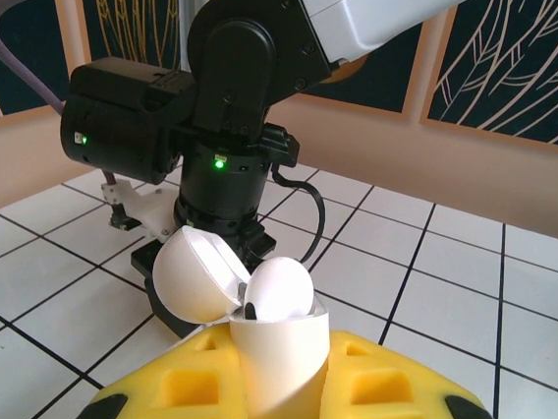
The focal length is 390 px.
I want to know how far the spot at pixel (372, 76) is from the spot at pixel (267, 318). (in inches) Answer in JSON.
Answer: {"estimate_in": 25.1}
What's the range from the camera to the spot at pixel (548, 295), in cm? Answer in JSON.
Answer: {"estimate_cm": 44.5}
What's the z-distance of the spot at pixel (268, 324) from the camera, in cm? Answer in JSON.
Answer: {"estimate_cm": 7.2}
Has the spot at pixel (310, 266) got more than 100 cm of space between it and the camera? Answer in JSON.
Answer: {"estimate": false}
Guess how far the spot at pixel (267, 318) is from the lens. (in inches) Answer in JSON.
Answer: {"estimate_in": 3.1}
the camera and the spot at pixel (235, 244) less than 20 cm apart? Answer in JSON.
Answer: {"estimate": false}
